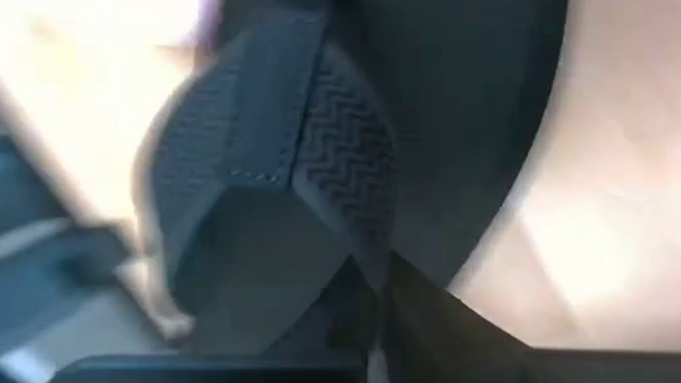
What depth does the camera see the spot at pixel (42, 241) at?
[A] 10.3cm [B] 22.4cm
[B] 22.4cm
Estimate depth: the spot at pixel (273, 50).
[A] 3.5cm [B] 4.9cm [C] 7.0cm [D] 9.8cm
[D] 9.8cm
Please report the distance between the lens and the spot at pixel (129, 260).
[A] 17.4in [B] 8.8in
[B] 8.8in
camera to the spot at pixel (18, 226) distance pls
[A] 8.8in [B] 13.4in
[A] 8.8in
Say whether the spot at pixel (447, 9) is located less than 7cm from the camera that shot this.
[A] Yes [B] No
[B] No
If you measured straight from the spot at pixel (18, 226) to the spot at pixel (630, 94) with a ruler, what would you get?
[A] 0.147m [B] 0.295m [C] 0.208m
[B] 0.295m
